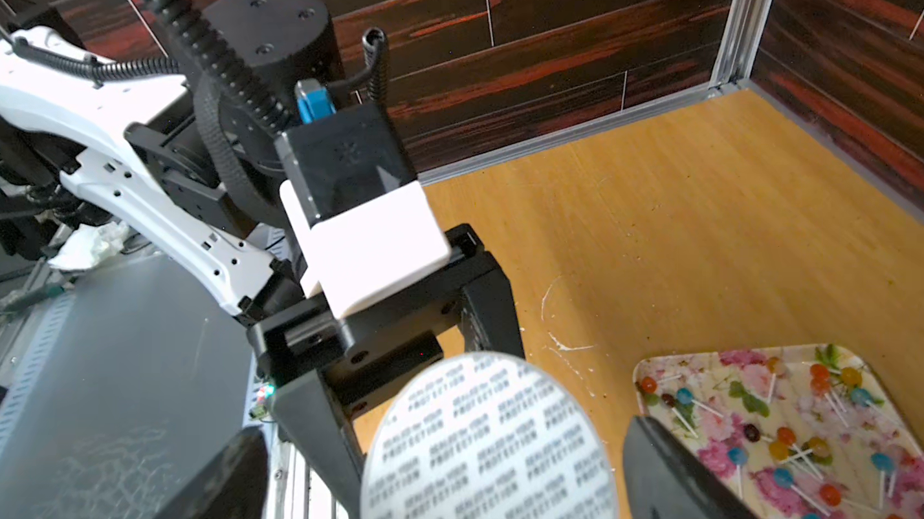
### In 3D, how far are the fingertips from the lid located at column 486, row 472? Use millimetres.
11 millimetres.

